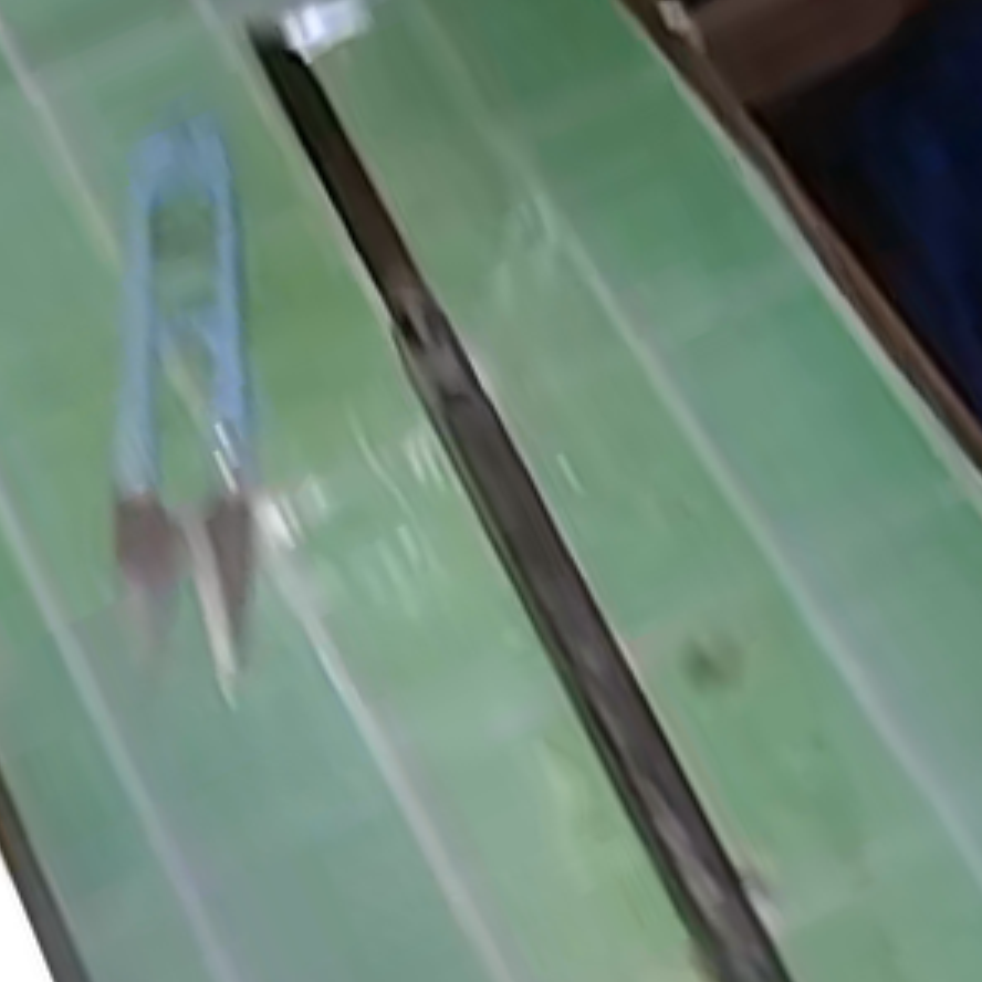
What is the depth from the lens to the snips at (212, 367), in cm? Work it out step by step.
Opposite edges: (216, 126), (216, 673)
Actual size parallel to the image plane: about 9.6 cm
Size in the image = 673 - 126 = 547 px
Focal length: about 1850 px
Depth = focal length * actual size / size in the image = 1850 * 9.6 / 547 = 32.5 cm
